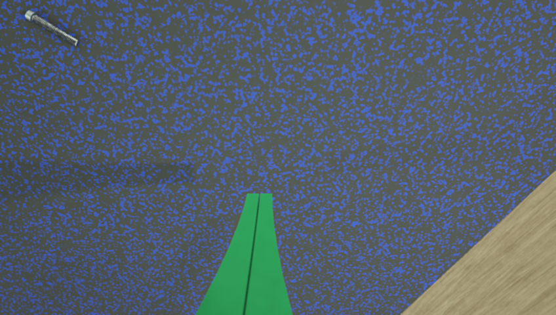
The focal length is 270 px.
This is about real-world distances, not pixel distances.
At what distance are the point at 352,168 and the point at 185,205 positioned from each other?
0.430 ft

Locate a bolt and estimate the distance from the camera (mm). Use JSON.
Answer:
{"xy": [50, 27], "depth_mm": 160}

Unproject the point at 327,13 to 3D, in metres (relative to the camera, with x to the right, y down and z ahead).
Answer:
(0.029, -0.085, 0.161)

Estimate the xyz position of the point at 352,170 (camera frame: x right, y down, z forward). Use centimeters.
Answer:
(5.5, 0.9, 20.1)

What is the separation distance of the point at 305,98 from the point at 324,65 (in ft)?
0.08

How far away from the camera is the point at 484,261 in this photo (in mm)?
1454

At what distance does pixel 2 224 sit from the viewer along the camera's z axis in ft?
0.72

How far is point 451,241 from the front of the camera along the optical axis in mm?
227

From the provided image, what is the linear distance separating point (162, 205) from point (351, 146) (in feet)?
0.49

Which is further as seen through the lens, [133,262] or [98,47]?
[133,262]

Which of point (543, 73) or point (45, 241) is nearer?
point (543, 73)

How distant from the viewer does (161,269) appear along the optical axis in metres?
0.24

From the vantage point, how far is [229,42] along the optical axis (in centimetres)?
16.7

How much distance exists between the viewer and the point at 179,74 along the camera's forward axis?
0.17 m

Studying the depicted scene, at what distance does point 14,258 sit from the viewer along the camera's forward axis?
23.3 cm

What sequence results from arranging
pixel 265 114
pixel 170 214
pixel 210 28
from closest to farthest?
pixel 210 28 → pixel 265 114 → pixel 170 214

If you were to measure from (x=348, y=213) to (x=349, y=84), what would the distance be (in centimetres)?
10.0

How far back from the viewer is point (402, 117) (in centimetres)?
18.6
